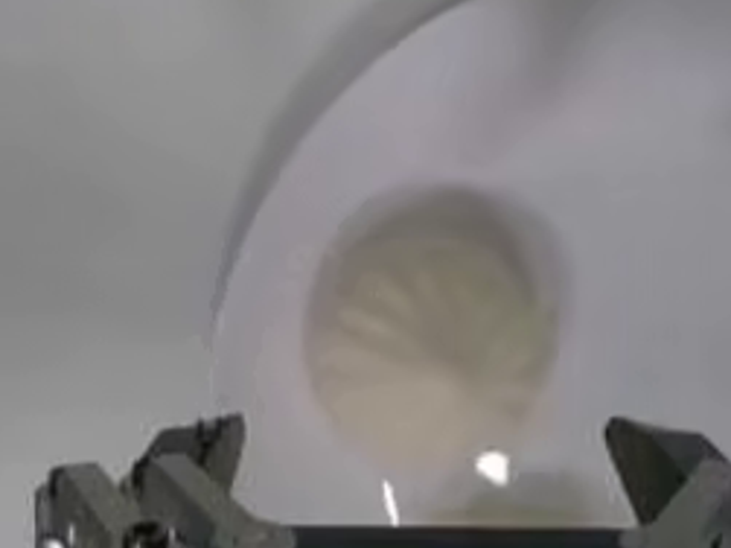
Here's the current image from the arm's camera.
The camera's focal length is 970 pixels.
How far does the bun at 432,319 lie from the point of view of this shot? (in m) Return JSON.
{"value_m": 0.340}
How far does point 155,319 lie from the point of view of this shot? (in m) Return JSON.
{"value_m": 0.348}
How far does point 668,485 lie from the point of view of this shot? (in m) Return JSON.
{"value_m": 0.192}
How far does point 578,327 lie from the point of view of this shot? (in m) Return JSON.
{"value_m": 0.341}
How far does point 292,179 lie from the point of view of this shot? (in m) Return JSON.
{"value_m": 0.317}
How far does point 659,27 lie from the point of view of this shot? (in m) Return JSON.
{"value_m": 0.318}
